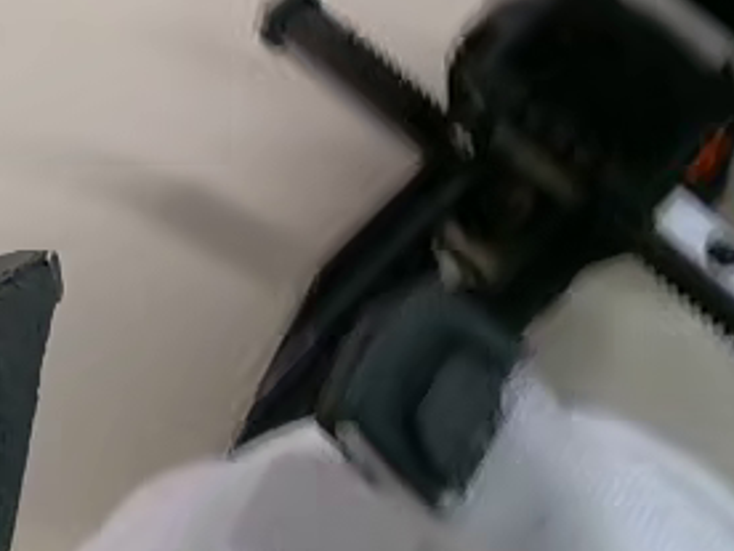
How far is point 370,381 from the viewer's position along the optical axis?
0.333 ft

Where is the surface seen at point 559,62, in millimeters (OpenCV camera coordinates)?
(30, -34, 165)

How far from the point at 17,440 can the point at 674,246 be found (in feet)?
0.366

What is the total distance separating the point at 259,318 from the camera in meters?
0.207

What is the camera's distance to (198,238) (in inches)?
8.45

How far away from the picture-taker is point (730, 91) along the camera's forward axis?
0.542 feet

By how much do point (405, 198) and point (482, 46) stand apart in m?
0.030

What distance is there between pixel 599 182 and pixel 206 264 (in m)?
0.085

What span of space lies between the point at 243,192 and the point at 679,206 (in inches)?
3.77

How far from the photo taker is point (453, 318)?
0.107m

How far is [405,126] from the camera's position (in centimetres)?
19.6

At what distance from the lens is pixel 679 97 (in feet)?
0.536

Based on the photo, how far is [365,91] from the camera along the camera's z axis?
0.199 meters

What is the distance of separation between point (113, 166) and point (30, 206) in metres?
0.020

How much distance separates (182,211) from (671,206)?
0.101m

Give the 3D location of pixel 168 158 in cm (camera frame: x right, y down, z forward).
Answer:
(-4.3, -2.6, 22.6)

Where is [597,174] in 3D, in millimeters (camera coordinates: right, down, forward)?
(35, -16, 162)

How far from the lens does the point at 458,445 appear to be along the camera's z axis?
0.337 feet
